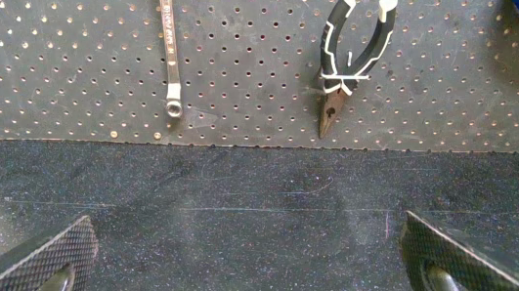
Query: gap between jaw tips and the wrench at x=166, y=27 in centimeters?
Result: 25.0 centimeters
